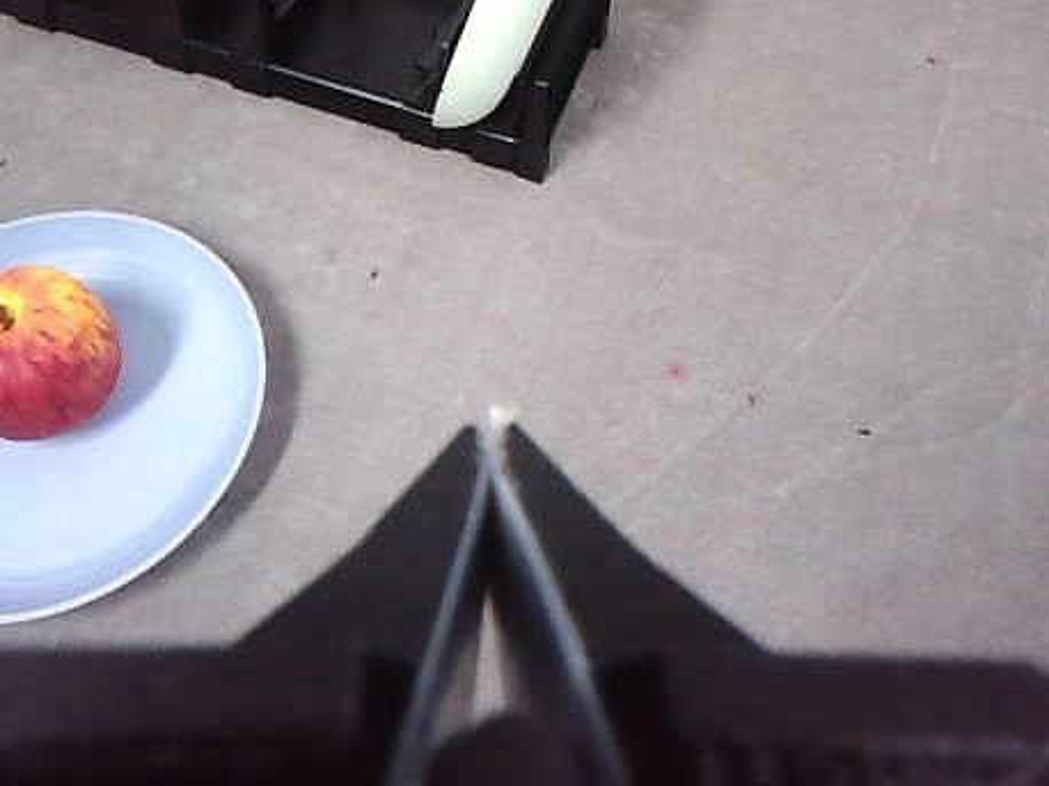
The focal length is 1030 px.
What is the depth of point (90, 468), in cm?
46.8
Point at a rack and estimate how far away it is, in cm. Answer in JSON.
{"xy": [317, 5], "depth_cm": 61.2}
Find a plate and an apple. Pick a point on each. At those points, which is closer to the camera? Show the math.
Plate: at (90, 493), depth ≈ 46.2 cm
Apple: at (24, 349), depth ≈ 41.7 cm
Depths: 41.7 < 46.2
Closer: apple
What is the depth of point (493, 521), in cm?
11.0
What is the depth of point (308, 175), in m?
0.558
